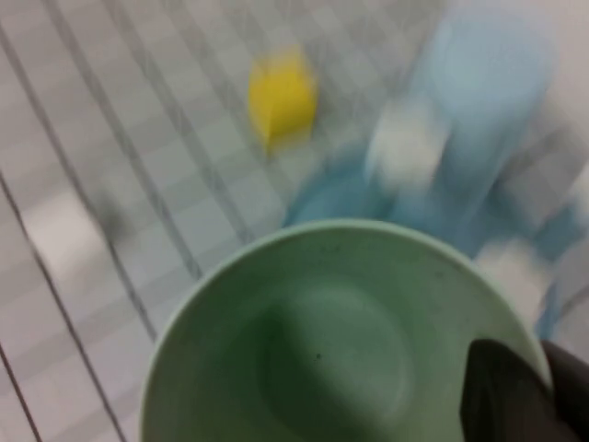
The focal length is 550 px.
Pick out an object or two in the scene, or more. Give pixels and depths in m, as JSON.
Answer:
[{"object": "cup", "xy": [304, 360], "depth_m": 0.157}]

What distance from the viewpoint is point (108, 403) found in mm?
328

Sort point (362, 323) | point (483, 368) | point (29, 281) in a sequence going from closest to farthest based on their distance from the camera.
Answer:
1. point (483, 368)
2. point (362, 323)
3. point (29, 281)

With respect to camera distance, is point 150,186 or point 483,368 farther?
point 150,186

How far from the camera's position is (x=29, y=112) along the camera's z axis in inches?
15.18

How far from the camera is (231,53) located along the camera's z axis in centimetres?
42.7

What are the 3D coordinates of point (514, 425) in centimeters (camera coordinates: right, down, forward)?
(3.3, 2.9, 8.1)

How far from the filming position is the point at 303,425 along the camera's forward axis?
157 mm

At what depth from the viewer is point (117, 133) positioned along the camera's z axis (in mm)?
390

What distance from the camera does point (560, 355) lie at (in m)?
0.104

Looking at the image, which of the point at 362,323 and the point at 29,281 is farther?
the point at 29,281

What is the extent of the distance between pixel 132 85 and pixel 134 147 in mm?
51

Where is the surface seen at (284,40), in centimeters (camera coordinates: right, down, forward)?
(-0.2, -14.8, 43.9)

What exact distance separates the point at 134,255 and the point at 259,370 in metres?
0.228

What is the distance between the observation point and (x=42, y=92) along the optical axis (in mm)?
392

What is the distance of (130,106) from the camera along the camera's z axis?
0.398 metres

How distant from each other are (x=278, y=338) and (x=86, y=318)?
0.226 m

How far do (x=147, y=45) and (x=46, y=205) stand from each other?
0.470ft
